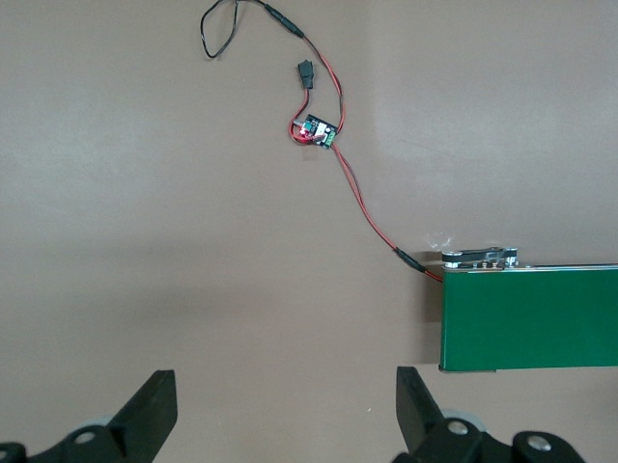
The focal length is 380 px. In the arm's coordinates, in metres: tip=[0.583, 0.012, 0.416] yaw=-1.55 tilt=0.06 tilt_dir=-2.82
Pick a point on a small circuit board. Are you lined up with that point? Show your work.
Small circuit board: pixel (314, 127)
Spot straight below the gripper: (301, 236)
Error right in the picture ≈ 0.023 m
Error up in the picture ≈ 0.164 m
Picture right, in the arm's axes = (cos(yaw), sin(yaw)) = (cos(-1.55), sin(-1.55)) = (0.021, -1.000)
Picture up, in the arm's axes = (-sin(yaw), cos(yaw)) = (1.000, 0.021)
Move = error right × picture right + error up × picture up = 0.023 × (0.021, -1.000) + 0.164 × (1.000, 0.021) = (0.164, -0.020) m
New position = tip + move = (0.583, 0.012) + (0.164, -0.020) = (0.747, -0.008) m
Length of the move = √(0.164² + (-0.020)²) = 0.165 m
Lined up (within 0.02 m)? 0.165 ≥ 0.02, so no
